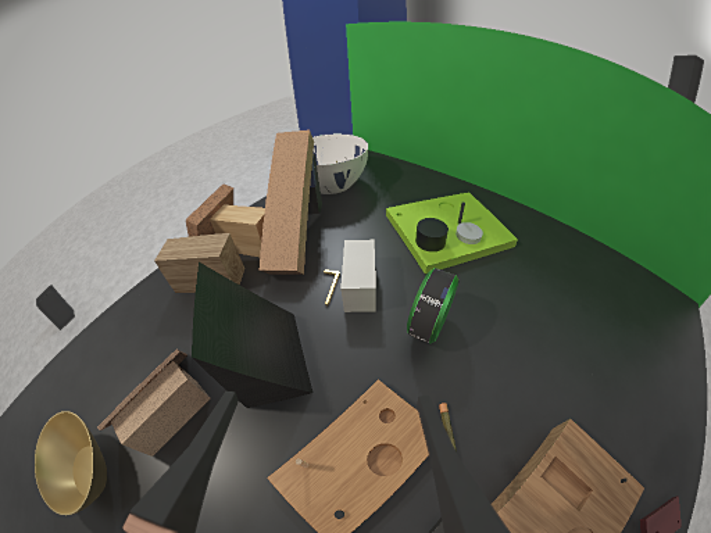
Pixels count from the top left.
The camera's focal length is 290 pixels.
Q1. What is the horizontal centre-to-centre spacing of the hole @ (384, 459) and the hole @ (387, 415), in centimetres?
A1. 4.6

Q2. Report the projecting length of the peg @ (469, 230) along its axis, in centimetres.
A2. 1.0

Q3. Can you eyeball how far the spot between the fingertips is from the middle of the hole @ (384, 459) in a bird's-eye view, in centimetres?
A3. 3.1

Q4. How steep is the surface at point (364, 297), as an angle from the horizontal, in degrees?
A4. 90

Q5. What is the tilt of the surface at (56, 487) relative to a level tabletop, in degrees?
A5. 58

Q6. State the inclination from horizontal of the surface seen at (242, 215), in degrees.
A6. 2

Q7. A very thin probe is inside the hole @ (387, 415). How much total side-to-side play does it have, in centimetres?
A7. 1.7

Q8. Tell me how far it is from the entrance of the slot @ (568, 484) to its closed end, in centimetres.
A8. 1.0

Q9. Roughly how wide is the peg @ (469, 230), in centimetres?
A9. 4.4

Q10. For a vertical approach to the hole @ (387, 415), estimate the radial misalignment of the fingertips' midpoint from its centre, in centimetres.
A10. 5.6

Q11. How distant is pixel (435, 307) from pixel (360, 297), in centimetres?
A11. 10.5

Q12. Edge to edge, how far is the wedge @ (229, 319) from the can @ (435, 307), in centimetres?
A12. 12.6

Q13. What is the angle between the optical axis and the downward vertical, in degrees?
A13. 45

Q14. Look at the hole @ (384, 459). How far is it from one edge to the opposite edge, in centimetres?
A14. 3.4

